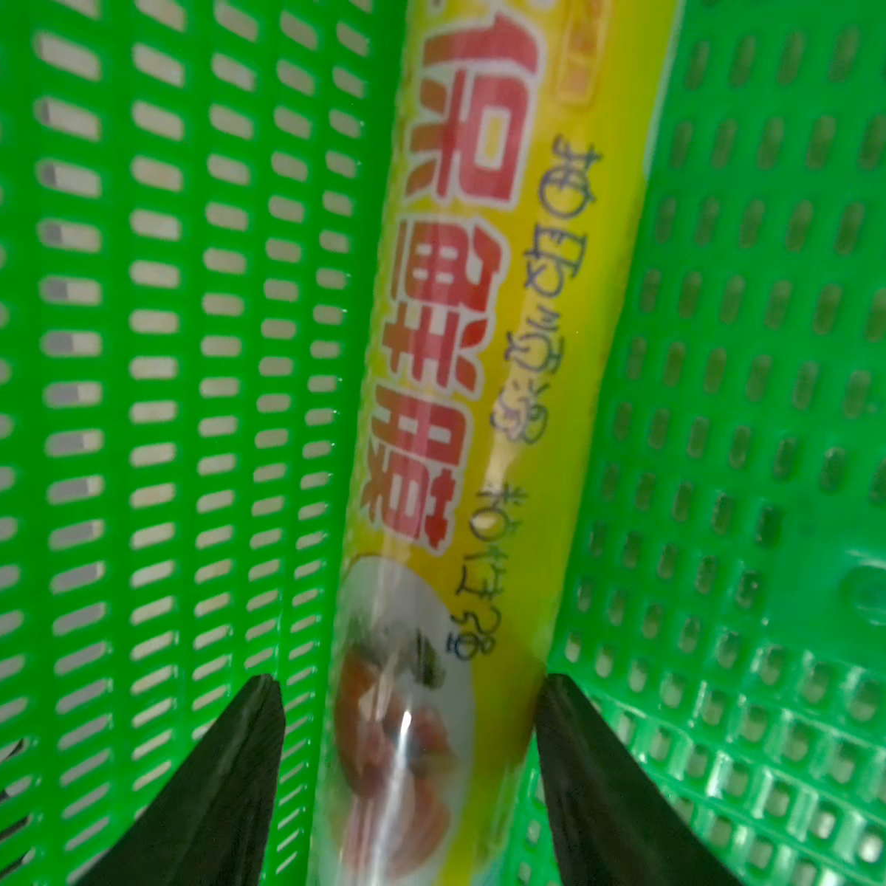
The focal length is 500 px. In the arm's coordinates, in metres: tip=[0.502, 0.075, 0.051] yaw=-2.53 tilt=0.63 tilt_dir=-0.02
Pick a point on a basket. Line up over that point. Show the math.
Basket: pixel (836, 385)
Going straight down, the gripper lands at: (402, 705)
Gap right in the image ≈ 0.065 m
Gap up in the image ≈ 0.058 m
Image right, in the arm's axes = (cos(yaw), sin(yaw)) = (cos(-2.53), sin(-2.53)) = (-0.819, -0.574)
Image up, in the arm's axes = (-sin(yaw), cos(yaw)) = (0.574, -0.819)
Move = gap right · image right + gap up · image up = 0.065 · (-0.819, -0.574) + 0.058 · (0.574, -0.819) = (-0.020, -0.085) m
Target = tip + move = (0.502, 0.075) + (-0.020, -0.085) = (0.482, -0.010) m
Length of the move = √((-0.020)² + (-0.085)²) = 0.087 m
Lined up already (within 0.02 m)? 0.087 ≥ 0.02, so no
